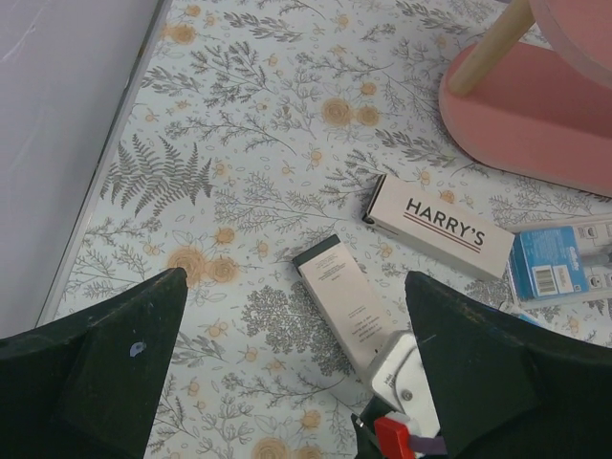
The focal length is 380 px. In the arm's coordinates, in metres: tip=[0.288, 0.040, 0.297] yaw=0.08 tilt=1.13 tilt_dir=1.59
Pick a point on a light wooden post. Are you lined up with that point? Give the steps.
Light wooden post: pixel (514, 21)
Where the gripper would land if lowered straight down: (268, 310)
Error right in the picture ≈ 0.217 m
Error up in the picture ≈ 0.258 m
Picture right, in the arm's axes = (cos(yaw), sin(yaw)) = (cos(0.08), sin(0.08)) = (0.997, 0.080)
Picture up, in the arm's axes = (-sin(yaw), cos(yaw)) = (-0.080, 0.997)
Move = error right × picture right + error up × picture up = 0.217 × (0.997, 0.080) + 0.258 × (-0.080, 0.997) = (0.196, 0.275) m
Goal = tip + move = (0.288, 0.040) + (0.196, 0.275) = (0.484, 0.315) m
Distance to move = √(0.196² + 0.275²) = 0.338 m
Lined up (within 0.02 m)? 0.338 ≥ 0.02, so no
